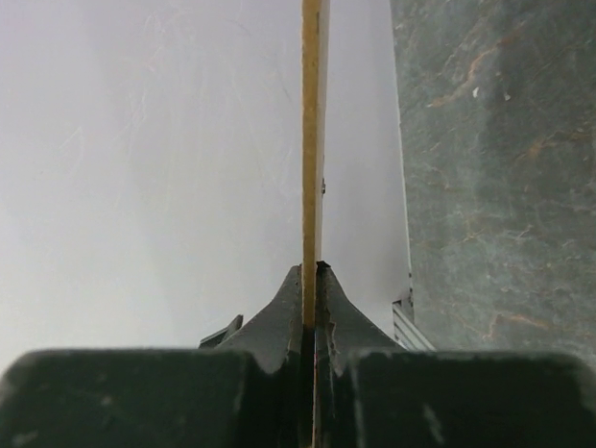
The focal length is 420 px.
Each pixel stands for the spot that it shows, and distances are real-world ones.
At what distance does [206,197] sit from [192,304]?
0.186m

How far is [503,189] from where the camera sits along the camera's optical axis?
0.402m

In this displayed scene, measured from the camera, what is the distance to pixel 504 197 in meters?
0.404

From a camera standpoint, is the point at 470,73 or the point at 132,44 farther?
the point at 132,44

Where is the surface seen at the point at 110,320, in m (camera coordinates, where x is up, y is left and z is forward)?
(-0.157, 0.302, 0.682)

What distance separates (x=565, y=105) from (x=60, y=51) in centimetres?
59.4

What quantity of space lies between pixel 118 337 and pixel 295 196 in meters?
0.374

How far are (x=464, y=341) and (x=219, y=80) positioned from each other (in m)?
0.504

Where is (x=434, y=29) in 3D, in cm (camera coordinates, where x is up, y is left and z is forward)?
(21.9, -15.4, 46.0)

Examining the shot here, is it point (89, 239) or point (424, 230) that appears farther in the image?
point (89, 239)

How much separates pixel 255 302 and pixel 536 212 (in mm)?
488

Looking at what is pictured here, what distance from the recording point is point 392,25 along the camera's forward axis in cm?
55.7

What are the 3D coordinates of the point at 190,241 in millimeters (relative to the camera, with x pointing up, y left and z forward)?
(-29, 171, 674)

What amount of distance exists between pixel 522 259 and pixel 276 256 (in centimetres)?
40.8

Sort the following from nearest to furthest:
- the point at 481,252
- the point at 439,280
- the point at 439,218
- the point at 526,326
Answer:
the point at 526,326
the point at 481,252
the point at 439,218
the point at 439,280

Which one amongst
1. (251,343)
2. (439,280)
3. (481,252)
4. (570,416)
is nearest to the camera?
(570,416)

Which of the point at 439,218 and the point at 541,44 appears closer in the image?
the point at 541,44

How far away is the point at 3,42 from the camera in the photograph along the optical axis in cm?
54.6

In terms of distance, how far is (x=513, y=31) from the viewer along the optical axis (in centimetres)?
34.4

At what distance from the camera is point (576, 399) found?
1.18 inches

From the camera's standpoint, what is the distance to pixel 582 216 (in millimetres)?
315

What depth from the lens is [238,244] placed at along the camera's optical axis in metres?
0.692

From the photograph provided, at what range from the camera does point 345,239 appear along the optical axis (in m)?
0.731
